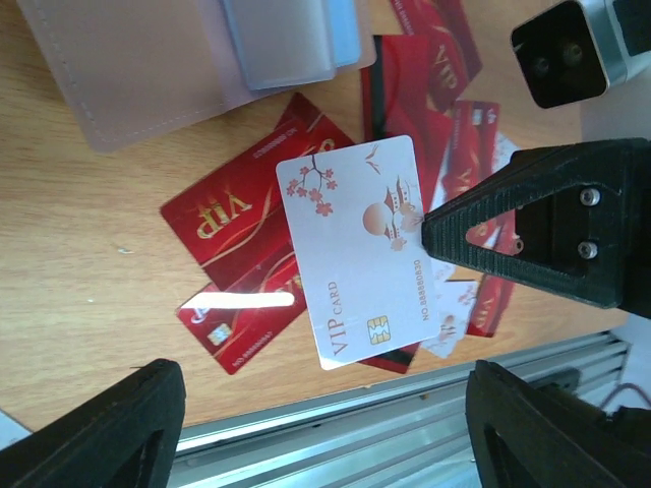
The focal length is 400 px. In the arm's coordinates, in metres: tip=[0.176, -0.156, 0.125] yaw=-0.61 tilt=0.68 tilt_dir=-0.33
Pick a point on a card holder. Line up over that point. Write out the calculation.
Card holder: pixel (143, 68)
Going straight down, the gripper lands at: (173, 258)
Offset right in the image ≈ -0.004 m
Offset up in the image ≈ 0.081 m
Image right, in the arm's axes = (cos(yaw), sin(yaw)) = (cos(-0.61), sin(-0.61)) = (0.820, -0.573)
Image up, in the arm's axes = (-sin(yaw), cos(yaw)) = (0.573, 0.820)
Move = offset right × image right + offset up × image up = -0.004 × (0.820, -0.573) + 0.081 × (0.573, 0.820) = (0.043, 0.069) m
Goal = tip + move = (0.176, -0.156) + (0.043, 0.069) = (0.219, -0.087) m
Length of the move = √(0.043² + 0.069²) = 0.081 m
Lined up already (within 0.02 m)? 0.081 ≥ 0.02, so no
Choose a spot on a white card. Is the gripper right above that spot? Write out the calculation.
White card: pixel (351, 198)
Going straight down, the gripper lands at: (173, 258)
Offset right in the image ≈ 0.050 m
Offset up in the image ≈ 0.032 m
Image right, in the arm's axes = (cos(yaw), sin(yaw)) = (cos(-0.61), sin(-0.61)) = (0.820, -0.573)
Image up, in the arm's axes = (-sin(yaw), cos(yaw)) = (0.573, 0.820)
Move = offset right × image right + offset up × image up = 0.050 × (0.820, -0.573) + 0.032 × (0.573, 0.820) = (0.059, -0.002) m
Goal = tip + move = (0.176, -0.156) + (0.059, -0.002) = (0.235, -0.158) m
Length of the move = √(0.059² + (-0.002)²) = 0.059 m
Lined up (within 0.02 m)? 0.059 ≥ 0.02, so no
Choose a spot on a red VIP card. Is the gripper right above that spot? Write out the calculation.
Red VIP card: pixel (437, 19)
Going straight down, the gripper lands at: (173, 258)
Offset right in the image ≈ 0.172 m
Offset up in the image ≈ 0.124 m
Image right, in the arm's axes = (cos(yaw), sin(yaw)) = (cos(-0.61), sin(-0.61)) = (0.820, -0.573)
Image up, in the arm's axes = (-sin(yaw), cos(yaw)) = (0.573, 0.820)
Move = offset right × image right + offset up × image up = 0.172 × (0.820, -0.573) + 0.124 × (0.573, 0.820) = (0.212, 0.003) m
Goal = tip + move = (0.176, -0.156) + (0.212, 0.003) = (0.388, -0.153) m
Length of the move = √(0.212² + 0.003²) = 0.212 m
Lined up (within 0.02 m)? 0.212 ≥ 0.02, so no
